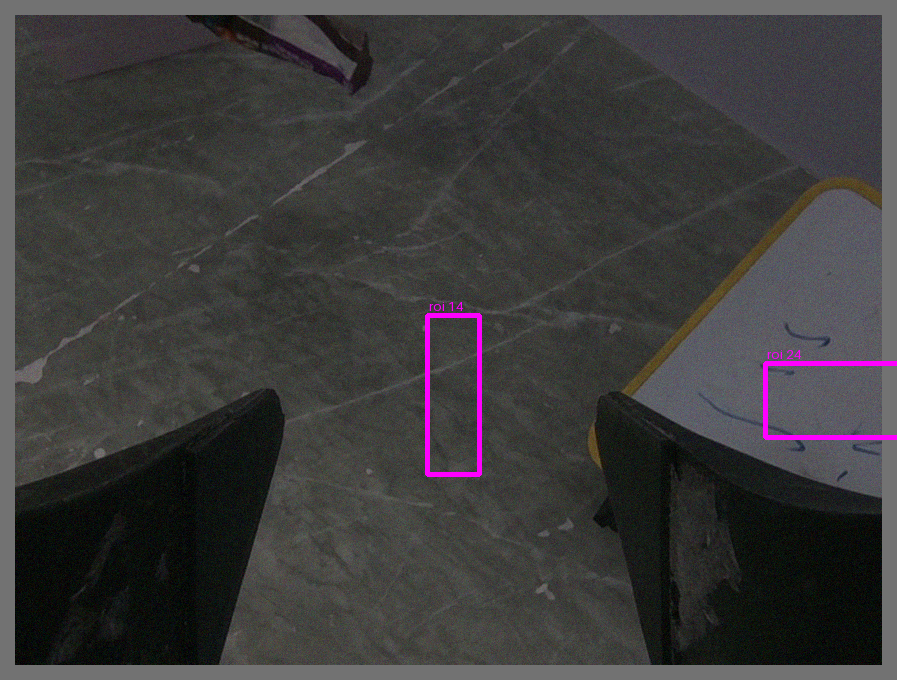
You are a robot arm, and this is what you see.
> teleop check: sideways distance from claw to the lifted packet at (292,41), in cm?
9.6 cm to the left, more or less.
